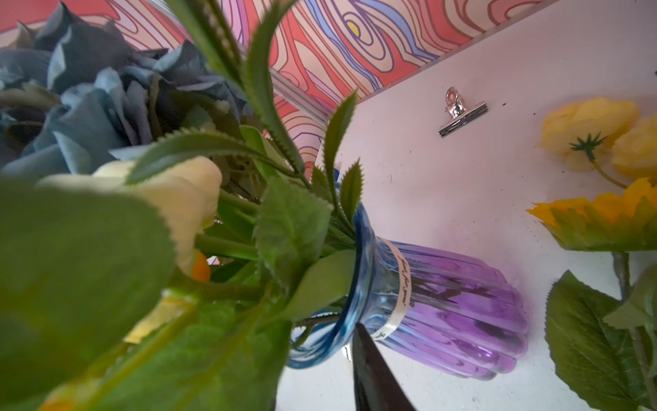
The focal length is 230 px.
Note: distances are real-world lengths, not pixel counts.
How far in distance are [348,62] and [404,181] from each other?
0.309 m

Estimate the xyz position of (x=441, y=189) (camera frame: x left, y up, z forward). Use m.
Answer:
(-0.177, 0.021, 0.330)

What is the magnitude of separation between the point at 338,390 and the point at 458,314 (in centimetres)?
27.5

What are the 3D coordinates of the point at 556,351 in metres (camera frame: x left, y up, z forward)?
(-0.178, -0.101, 0.171)

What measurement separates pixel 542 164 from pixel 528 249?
3.48 inches

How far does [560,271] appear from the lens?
0.207 metres

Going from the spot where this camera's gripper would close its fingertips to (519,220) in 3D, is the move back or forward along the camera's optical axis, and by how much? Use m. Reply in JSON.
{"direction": "forward", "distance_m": 0.149}

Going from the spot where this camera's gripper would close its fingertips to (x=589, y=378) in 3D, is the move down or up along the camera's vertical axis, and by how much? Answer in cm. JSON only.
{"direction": "down", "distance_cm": 6.0}

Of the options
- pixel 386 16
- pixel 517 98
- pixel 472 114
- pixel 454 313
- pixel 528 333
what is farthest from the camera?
pixel 386 16

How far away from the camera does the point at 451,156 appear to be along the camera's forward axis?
335 millimetres

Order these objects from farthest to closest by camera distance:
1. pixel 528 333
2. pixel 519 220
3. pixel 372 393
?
pixel 519 220
pixel 528 333
pixel 372 393

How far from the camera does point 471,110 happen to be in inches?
13.00

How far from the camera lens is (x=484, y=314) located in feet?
0.573

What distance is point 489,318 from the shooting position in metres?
0.175

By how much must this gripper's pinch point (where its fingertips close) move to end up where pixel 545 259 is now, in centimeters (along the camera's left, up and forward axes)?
(-21.5, 0.3, 12.2)

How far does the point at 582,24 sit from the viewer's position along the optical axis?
263mm

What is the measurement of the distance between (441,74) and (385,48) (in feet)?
0.423

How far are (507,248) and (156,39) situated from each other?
0.738 meters

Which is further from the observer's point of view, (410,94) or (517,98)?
(410,94)

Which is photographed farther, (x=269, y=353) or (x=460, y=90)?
(x=460, y=90)

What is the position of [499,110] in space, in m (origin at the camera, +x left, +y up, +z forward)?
(-0.240, 0.117, 0.303)

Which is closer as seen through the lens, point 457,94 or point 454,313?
point 454,313

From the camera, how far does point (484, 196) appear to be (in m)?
0.281

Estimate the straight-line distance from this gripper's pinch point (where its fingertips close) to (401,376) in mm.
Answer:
262

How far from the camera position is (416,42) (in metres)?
0.431

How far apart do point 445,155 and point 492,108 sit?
0.256 feet

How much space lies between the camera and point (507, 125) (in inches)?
11.37
